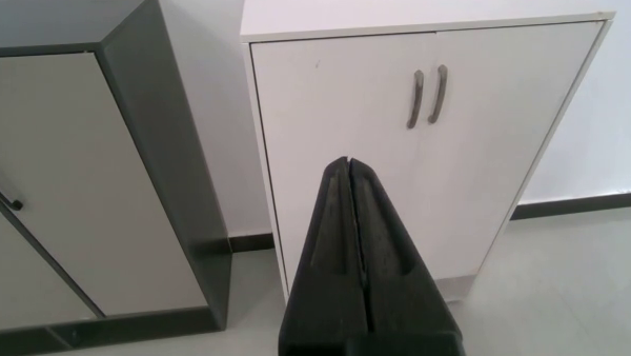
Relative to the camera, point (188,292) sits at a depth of 71.7 centimetres.
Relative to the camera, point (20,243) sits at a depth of 56.7 centimetres.
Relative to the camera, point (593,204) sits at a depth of 109.3 centimetres.
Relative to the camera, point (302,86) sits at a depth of 44.1 centimetres.
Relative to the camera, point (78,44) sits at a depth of 39.3 centimetres.
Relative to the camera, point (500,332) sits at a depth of 83.0 centimetres.
